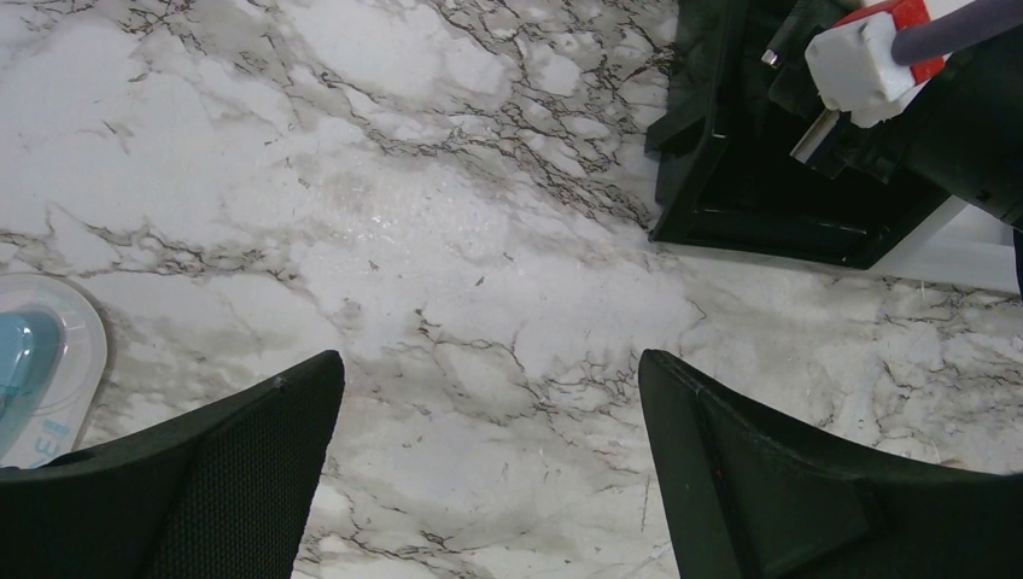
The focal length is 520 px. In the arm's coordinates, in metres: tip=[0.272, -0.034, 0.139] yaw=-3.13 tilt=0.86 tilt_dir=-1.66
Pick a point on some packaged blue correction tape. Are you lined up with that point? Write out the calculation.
Packaged blue correction tape: pixel (51, 326)
Going straight down, the gripper lands at: (470, 326)
Gap right in the image: about -0.200 m
Gap up in the image: about 0.001 m
Image right, in the arm's axes = (cos(yaw), sin(yaw)) = (cos(-3.13), sin(-3.13)) = (-1.000, -0.012)
Image up, in the arm's axes = (-sin(yaw), cos(yaw)) = (0.012, -1.000)
Move = gap right * image right + gap up * image up = -0.200 * (-1.000, -0.012) + 0.001 * (0.012, -1.000) = (0.200, 0.001) m
New position = tip + move = (0.272, -0.034) + (0.200, 0.001) = (0.472, -0.033) m
Distance to move = sqrt(0.200^2 + 0.001^2) = 0.200 m
Lined up (within 0.02 m)? 0.200 >= 0.02, so no
